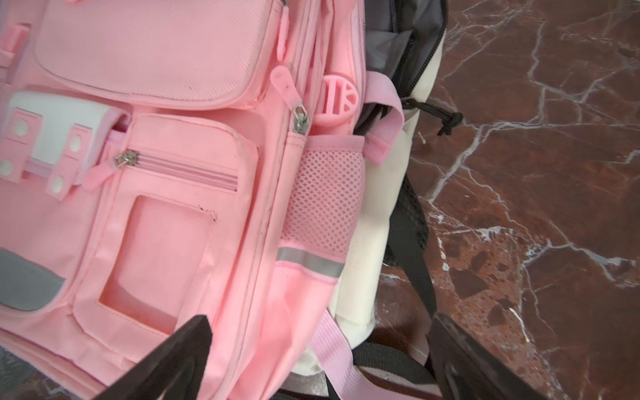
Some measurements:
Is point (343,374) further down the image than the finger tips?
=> yes
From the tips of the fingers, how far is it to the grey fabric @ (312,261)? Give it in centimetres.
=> 5.5
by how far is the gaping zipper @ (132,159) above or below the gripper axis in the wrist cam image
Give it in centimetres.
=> up: 3.9
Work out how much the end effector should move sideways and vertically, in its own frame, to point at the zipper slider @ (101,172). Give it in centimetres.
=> left: 15.7; up: 3.1
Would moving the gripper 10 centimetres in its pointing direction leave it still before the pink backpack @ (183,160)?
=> no
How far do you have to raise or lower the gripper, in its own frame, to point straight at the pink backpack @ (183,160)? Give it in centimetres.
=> up: 4.1
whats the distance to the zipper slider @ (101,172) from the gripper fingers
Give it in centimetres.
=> 18.4
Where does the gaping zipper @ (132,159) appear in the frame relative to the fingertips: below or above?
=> above
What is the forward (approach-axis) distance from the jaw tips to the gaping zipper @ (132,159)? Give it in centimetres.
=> 9.3
